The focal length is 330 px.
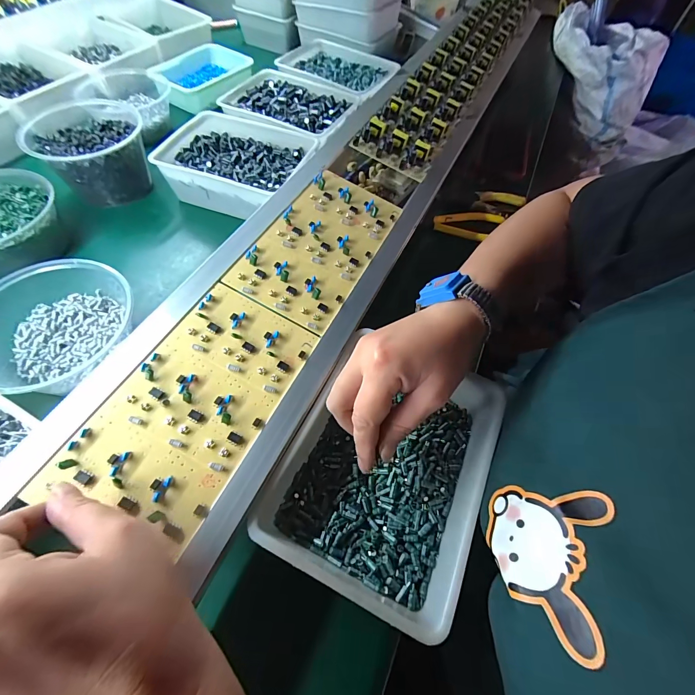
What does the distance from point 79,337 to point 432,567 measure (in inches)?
15.38

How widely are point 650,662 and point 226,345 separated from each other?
30.0 cm

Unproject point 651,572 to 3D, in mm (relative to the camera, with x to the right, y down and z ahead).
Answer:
(138, 102, 150)

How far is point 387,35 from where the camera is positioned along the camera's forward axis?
711 mm

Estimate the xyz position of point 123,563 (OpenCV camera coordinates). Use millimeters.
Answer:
(-105, 101, 156)

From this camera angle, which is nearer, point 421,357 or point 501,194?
point 421,357

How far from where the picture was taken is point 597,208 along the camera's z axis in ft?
0.944

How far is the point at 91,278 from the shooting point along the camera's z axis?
0.360 metres

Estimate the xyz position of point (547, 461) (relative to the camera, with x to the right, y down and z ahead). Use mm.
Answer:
(125, 71, 206)

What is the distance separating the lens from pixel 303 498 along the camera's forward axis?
27.2 centimetres

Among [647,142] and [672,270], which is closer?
[672,270]

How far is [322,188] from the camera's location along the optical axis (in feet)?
1.274

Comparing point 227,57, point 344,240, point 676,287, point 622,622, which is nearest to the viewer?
point 622,622

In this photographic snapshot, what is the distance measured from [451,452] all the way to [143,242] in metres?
0.473

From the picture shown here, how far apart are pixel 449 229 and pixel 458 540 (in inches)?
15.83

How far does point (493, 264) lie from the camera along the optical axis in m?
0.323

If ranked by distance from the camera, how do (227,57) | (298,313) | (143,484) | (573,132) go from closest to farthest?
1. (143,484)
2. (298,313)
3. (227,57)
4. (573,132)

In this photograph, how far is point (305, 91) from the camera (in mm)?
579

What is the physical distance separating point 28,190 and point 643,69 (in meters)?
1.110

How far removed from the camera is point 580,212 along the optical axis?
0.996 feet

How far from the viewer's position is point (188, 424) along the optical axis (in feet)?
0.815

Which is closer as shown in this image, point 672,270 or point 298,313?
point 672,270

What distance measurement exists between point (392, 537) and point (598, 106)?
1.001 m
